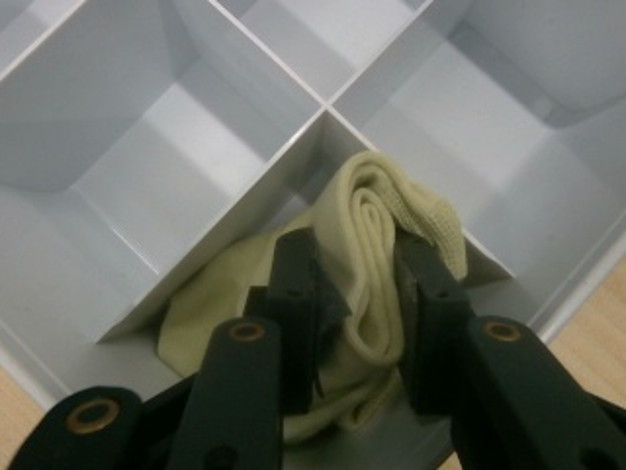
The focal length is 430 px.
Q1. Say which is nearer to the lens: the surface at (259, 63) or the surface at (190, 126).
A1. surface at (259, 63)

Q2. what is distance of the surface at (141, 167) to the camera
Report lengths in meters. Number only.
A2. 0.156

Q3. Determine the distance from the surface at (288, 179) to the surface at (141, 167). Report lengths in meters. Number only.
A3. 0.070

Q4. How much is the distance from the surface at (190, 126) to the surface at (259, 63) in meters? Number only.
A4. 0.054

Q5. Estimate the camera's range to the surface at (77, 369). Report lengths in meters. Number only.
A5. 0.085

Q6. Between the surface at (77, 369) and the surface at (20, 394), what's the distance in meters? Number only.
A6. 0.090

